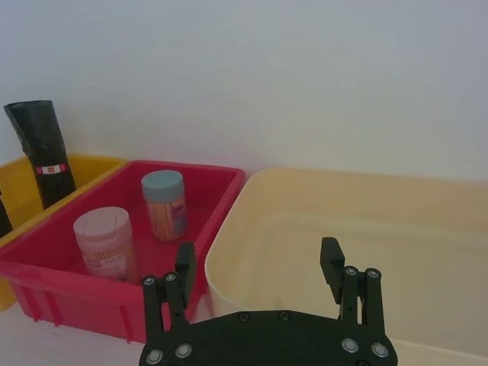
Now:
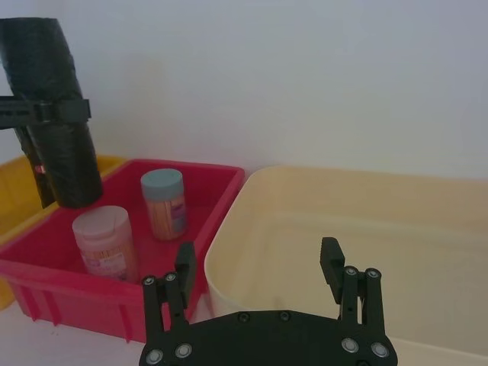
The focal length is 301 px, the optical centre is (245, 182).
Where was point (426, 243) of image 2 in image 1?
[426, 244]
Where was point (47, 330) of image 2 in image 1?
[48, 331]
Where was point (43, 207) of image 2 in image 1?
[44, 208]
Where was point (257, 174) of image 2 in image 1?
[257, 175]
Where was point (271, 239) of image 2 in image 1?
[271, 240]
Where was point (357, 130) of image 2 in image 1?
[356, 132]
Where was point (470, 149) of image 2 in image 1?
[469, 151]
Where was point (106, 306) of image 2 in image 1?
[107, 307]
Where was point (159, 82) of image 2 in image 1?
[160, 84]
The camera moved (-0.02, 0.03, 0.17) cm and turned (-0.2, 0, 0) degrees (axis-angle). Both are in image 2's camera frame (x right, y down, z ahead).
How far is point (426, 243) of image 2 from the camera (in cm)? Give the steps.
Same point in image 1: (426, 244)
Lens distortion: small
With the camera's turn undone = (426, 244) rotated by (0.2, 0, 0) degrees = (426, 243)
Shift in x = 426 - 426 = 0 px, too small to triangulate
Estimated depth ≈ 34.9 cm
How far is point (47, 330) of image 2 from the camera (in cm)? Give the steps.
Same point in image 1: (48, 331)
Lens distortion: small
With the camera's turn undone = (48, 331) rotated by (0.2, 0, 0) degrees = (48, 330)
Shift in x = 48 - 47 = 1 px, too small to triangulate
Estimated depth ≈ 26.3 cm
